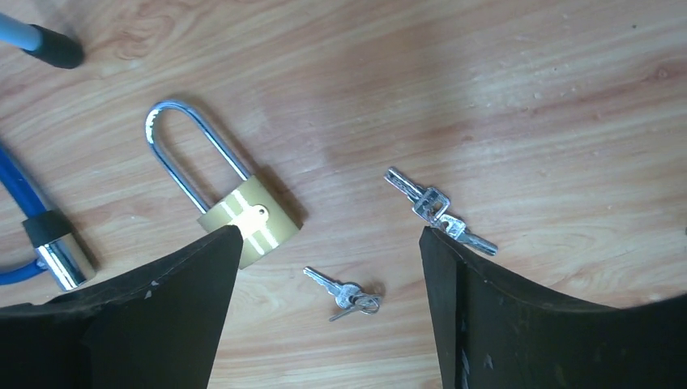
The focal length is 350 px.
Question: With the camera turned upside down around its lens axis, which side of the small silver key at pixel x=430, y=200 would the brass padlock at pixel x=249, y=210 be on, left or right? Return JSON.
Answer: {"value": "right"}

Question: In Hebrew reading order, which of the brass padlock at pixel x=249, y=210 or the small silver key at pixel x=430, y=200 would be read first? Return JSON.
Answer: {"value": "the small silver key"}

